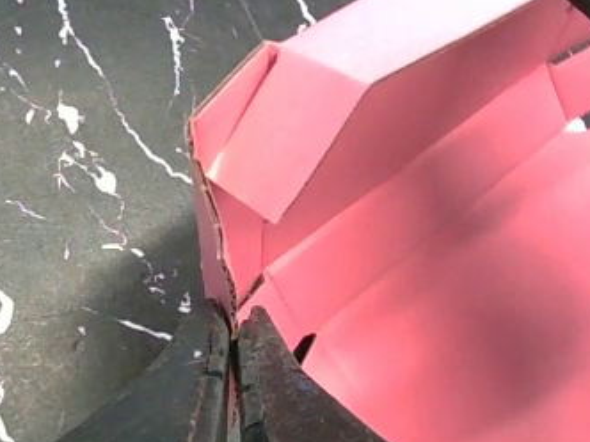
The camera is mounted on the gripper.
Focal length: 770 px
**Question:** Estimate depth: point <228, 11>.
1. 25.1 cm
2. 16.2 cm
3. 38.8 cm
4. 10.5 cm
**Answer:** 1.

**Question:** I'd like the distance from the camera to point <528, 347>.
1. 23.6 cm
2. 58.3 cm
3. 37.1 cm
**Answer:** 1.

**Question:** How far back from the lens is point <180, 304>?
1. 21.3 cm
2. 7.5 cm
3. 35.8 cm
4. 12.6 cm
**Answer:** 1.

**Question:** is point <585, 432> closer than 12 cm to the camera
1. Yes
2. No
**Answer:** 2.

